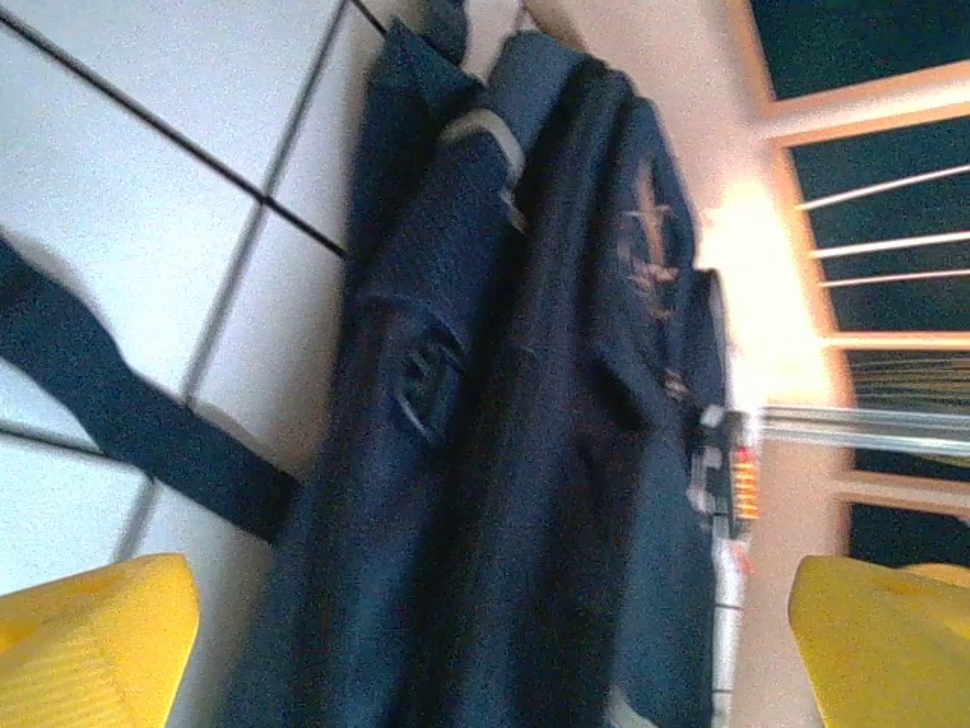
Prompt: Suppose a half-photo thumbnail must exclude the black strap seen at x=123, y=411. Which half, left or right, should it show?
Response: Right.

Prompt: To get the black strap seen at x=123, y=411 farther from the gripper, should someone slide it right or left in the camera image?
Response: Left.

